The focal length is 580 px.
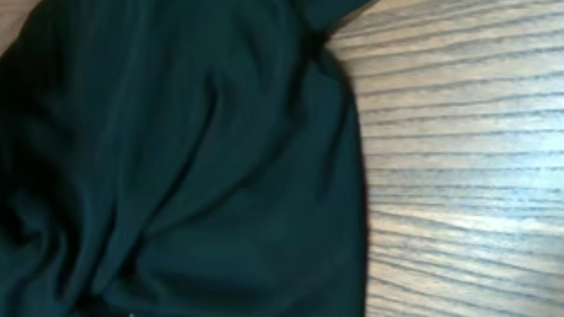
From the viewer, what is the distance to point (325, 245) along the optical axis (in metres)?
0.308

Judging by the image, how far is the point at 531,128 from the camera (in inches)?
10.23

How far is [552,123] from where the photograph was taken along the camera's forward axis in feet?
0.836

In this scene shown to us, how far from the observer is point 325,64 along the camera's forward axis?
1.032 feet

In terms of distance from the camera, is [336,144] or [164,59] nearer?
[336,144]

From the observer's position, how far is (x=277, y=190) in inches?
12.79

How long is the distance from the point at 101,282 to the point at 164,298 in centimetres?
4.2

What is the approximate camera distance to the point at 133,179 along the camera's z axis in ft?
1.239

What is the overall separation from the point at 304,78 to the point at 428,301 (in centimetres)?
13.6

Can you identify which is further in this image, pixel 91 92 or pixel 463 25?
pixel 91 92

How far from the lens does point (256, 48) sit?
13.21 inches

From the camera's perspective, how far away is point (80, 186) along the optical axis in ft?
1.320

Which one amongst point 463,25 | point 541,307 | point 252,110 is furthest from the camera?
point 252,110

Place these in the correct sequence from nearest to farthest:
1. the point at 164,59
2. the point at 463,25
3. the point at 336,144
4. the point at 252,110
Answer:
the point at 463,25
the point at 336,144
the point at 252,110
the point at 164,59

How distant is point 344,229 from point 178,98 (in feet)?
0.445

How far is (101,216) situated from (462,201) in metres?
0.230

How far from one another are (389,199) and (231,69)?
0.122m

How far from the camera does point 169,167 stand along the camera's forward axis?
36.3cm

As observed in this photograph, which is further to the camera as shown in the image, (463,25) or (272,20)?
(272,20)

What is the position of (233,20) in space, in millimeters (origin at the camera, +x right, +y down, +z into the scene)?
(-27, -82, 343)

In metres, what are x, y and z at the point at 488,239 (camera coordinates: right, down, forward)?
(0.100, 0.040, 0.269)

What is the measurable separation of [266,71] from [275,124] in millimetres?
32

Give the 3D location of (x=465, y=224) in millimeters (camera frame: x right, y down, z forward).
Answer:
(91, 32, 276)
